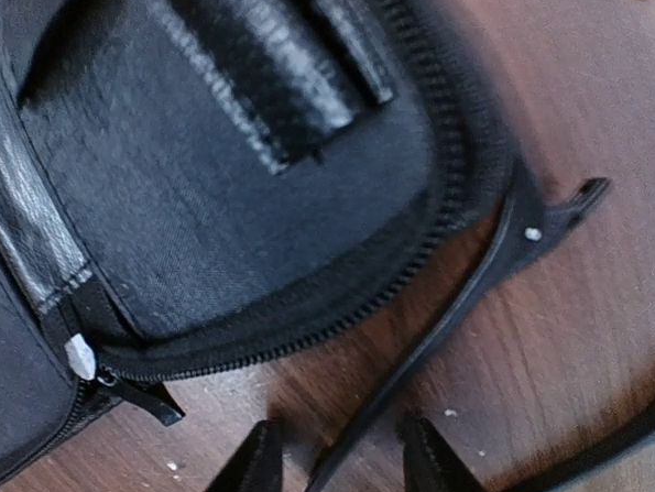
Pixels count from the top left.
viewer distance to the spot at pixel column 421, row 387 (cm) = 9.0
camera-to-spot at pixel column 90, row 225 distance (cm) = 7.4
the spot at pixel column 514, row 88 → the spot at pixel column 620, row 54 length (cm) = 3.7
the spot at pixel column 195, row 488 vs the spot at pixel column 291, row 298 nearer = spot at pixel column 291, row 298
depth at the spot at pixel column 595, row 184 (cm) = 7.6
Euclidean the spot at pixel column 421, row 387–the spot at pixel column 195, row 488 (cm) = 8.5
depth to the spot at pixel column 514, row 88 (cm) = 7.2
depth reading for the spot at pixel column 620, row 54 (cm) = 6.7
